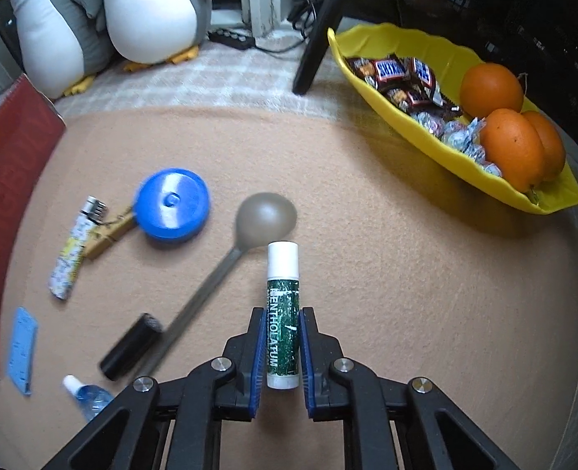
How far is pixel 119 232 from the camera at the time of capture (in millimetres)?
150

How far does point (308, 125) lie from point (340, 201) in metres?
0.072

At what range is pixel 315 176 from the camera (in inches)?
6.83

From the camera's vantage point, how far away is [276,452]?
0.111 metres

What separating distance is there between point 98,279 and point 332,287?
0.162 m

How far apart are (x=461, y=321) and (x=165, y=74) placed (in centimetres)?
36.0

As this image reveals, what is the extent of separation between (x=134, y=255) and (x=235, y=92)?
0.163 metres

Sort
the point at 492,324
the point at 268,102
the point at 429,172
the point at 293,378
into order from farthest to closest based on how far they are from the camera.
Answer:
the point at 268,102, the point at 429,172, the point at 492,324, the point at 293,378

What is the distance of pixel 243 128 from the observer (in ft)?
0.617

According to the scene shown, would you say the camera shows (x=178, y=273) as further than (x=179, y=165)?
No

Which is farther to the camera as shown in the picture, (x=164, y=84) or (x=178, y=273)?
(x=164, y=84)

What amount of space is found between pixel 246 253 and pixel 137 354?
0.093 metres

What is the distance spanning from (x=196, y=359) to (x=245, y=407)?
85 mm

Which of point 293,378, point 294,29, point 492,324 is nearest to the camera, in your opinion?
point 293,378

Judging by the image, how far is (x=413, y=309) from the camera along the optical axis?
14.4 centimetres

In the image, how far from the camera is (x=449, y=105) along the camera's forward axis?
18.7 cm

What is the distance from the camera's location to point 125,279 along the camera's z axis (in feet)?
0.476

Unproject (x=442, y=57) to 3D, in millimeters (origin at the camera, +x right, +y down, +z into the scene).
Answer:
(176, -205, 200)

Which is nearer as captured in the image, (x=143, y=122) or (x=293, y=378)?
(x=293, y=378)

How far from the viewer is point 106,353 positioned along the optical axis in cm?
11.7

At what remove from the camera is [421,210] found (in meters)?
0.167

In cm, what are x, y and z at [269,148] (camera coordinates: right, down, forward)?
(-1.4, -6.4, 18.1)

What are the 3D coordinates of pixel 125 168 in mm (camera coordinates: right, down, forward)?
(-134, -57, 175)
